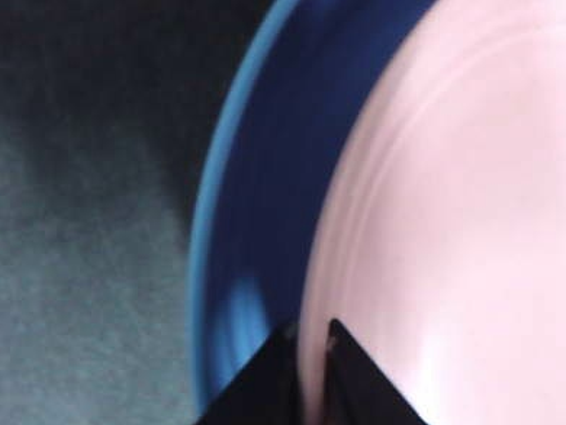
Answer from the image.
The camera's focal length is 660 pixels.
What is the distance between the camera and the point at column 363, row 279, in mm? 146 millimeters or so.
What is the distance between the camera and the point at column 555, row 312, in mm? 172 millimeters or so.
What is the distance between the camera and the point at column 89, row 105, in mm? 166 millimeters or so.
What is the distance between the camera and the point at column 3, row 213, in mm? 164 millimeters or so.
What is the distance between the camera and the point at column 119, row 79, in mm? 167 millimeters or so.
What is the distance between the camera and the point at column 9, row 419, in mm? 171 millimeters or so.
